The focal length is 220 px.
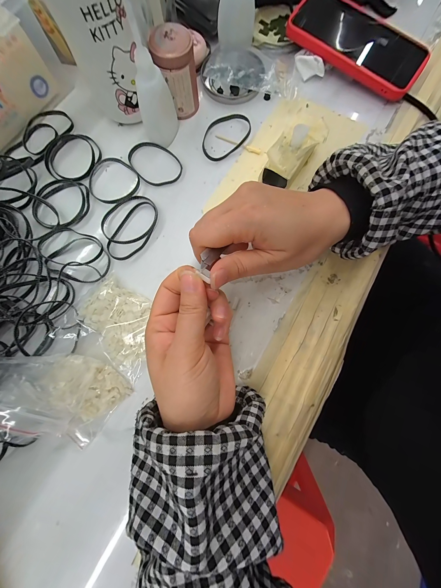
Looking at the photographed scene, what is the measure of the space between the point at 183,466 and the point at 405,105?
1.450ft

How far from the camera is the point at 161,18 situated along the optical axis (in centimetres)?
23.6

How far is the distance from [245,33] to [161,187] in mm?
236

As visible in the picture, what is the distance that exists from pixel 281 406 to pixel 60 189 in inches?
13.29

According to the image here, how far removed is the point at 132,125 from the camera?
0.28 m

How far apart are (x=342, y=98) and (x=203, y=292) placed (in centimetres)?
32.5

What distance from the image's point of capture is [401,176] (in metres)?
0.17

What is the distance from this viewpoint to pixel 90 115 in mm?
283

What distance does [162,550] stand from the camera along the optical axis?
0.419 ft

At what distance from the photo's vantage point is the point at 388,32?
0.909ft

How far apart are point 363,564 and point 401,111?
1.35 metres

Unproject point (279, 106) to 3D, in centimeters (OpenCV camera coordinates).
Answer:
(7.3, -23.2, 27.8)

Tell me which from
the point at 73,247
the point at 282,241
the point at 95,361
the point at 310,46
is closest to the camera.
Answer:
the point at 282,241

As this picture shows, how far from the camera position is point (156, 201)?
0.842 feet

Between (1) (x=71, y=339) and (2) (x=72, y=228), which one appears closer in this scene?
(1) (x=71, y=339)

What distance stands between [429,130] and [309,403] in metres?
0.27

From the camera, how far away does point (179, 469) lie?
0.13 meters

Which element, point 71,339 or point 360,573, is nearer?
point 71,339

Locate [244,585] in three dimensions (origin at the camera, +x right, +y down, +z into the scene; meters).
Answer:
(0.015, 0.184, 0.141)

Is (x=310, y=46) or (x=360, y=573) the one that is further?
(x=360, y=573)

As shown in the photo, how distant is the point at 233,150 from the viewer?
0.27m

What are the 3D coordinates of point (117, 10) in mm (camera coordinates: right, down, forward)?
(-87, -240, 190)

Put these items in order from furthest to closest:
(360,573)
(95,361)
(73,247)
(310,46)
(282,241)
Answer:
(360,573), (310,46), (73,247), (95,361), (282,241)
